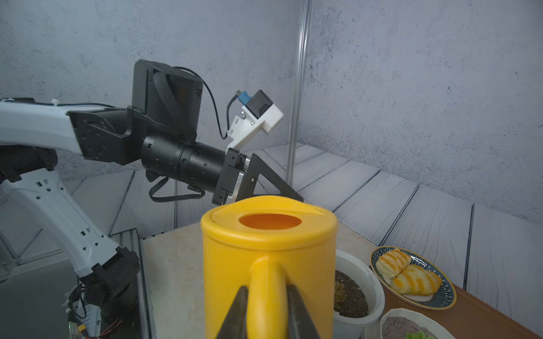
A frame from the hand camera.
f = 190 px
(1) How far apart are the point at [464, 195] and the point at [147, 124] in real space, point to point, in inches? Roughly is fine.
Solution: roughly 35 in
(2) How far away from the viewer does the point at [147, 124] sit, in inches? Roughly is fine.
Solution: roughly 9 in
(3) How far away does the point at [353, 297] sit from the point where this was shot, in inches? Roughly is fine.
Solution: roughly 15 in
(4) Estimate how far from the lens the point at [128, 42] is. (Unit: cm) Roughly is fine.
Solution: roughly 60 cm
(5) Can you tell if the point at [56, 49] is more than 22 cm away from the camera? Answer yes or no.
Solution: yes
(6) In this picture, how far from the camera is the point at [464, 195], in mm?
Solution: roughly 620 mm
